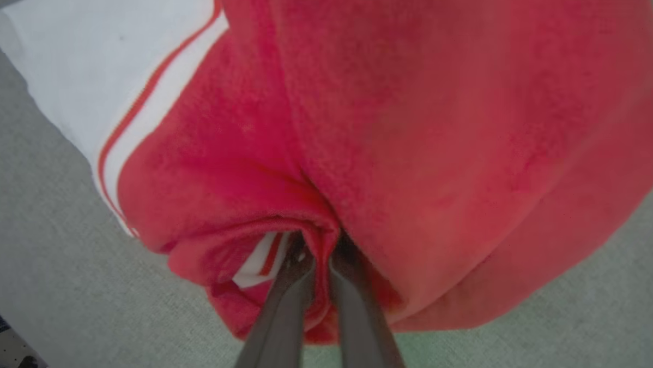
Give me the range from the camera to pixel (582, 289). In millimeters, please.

133mm

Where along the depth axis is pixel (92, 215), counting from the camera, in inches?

5in

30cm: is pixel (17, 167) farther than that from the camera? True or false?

False

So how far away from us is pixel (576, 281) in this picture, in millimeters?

132mm

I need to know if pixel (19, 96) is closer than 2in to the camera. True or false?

False

